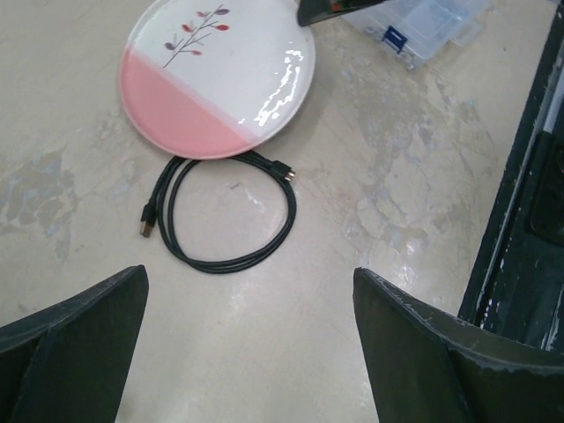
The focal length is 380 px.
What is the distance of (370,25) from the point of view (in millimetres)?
448

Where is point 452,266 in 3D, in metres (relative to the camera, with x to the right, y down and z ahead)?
(0.173, 0.056, 0.391)

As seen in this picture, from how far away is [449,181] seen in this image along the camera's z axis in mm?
420

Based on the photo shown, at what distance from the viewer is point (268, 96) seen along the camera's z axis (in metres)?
0.39

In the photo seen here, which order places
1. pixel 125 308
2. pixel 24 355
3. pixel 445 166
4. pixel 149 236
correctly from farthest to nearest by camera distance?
pixel 445 166 > pixel 149 236 > pixel 125 308 > pixel 24 355

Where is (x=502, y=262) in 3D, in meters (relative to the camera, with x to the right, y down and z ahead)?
(0.226, 0.052, 0.395)

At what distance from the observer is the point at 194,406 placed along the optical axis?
327 mm

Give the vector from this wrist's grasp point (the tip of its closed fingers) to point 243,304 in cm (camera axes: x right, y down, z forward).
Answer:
(-2.3, 6.2, 21.0)

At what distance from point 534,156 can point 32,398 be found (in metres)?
0.50

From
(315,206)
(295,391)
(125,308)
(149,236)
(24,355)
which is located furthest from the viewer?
(315,206)

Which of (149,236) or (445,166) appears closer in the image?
(149,236)

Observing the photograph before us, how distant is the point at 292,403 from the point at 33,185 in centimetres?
32.6

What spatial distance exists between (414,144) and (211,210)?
23.6 centimetres

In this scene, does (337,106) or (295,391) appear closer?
(295,391)

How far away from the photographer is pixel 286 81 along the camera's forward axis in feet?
1.28

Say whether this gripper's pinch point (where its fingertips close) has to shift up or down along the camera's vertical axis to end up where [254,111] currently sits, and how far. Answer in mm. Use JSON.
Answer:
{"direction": "up", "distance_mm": 128}

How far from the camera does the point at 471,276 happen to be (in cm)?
39.0

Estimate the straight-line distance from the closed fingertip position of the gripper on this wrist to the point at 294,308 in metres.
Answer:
0.23

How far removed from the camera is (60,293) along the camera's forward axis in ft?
1.12

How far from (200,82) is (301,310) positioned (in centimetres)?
25.9

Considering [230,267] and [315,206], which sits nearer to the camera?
[230,267]

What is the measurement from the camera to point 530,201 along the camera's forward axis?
41.8 centimetres

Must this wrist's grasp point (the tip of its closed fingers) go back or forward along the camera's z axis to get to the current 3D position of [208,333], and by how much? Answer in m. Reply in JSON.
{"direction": "forward", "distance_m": 0.198}

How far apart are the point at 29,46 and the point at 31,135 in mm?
114

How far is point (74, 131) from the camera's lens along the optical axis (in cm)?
39.1

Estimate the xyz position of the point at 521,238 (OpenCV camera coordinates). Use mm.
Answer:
(250, 28, 404)

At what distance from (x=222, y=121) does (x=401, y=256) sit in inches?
9.04
